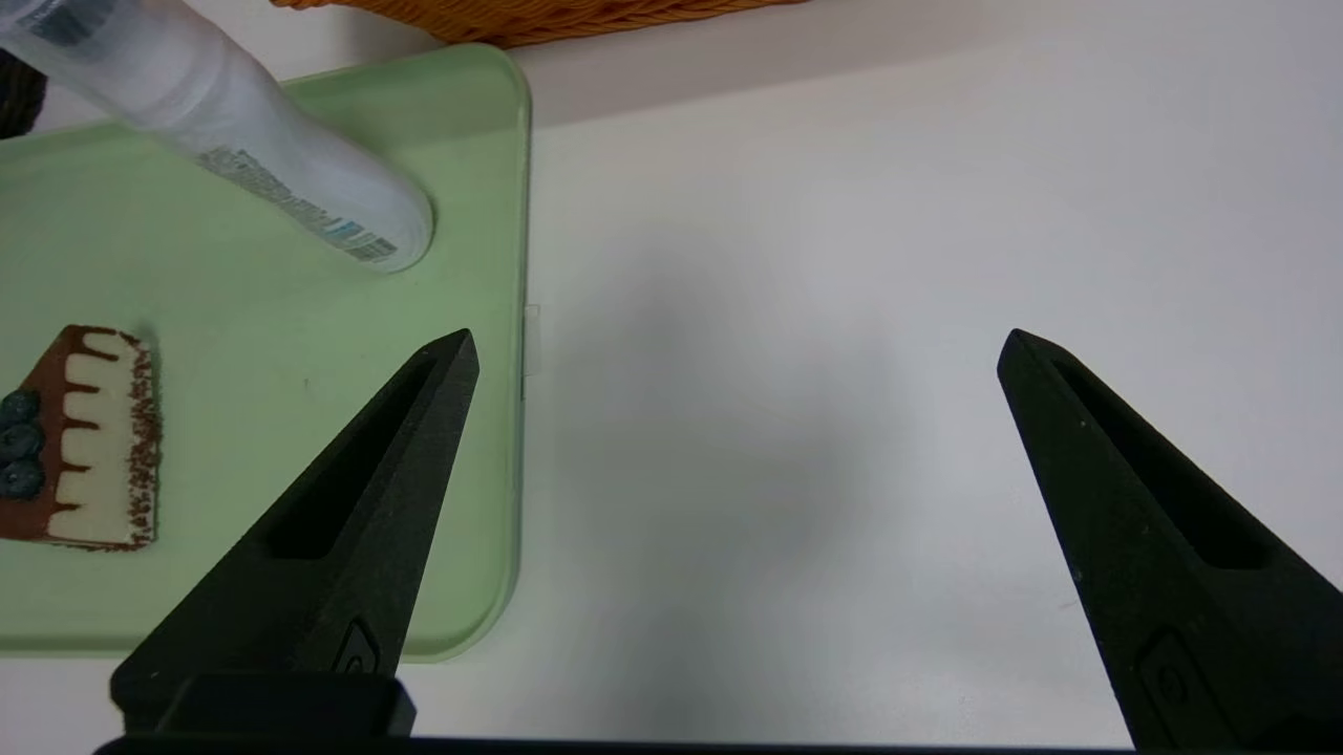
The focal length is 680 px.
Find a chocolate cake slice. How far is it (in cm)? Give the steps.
Location: (77, 415)
Endpoints: (80, 326), (80, 546)
Span in pixels = 546 - 326 = 220 px
Physical span ≈ 9.4 cm
Distance from the camera = focal length × physical span / span in pixels = 680 × 9.4 / 220 = 29.1 cm
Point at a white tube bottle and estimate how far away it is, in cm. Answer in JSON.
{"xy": [137, 54], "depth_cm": 18.4}
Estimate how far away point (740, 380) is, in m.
0.26
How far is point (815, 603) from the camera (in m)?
0.23
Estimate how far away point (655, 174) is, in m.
0.29
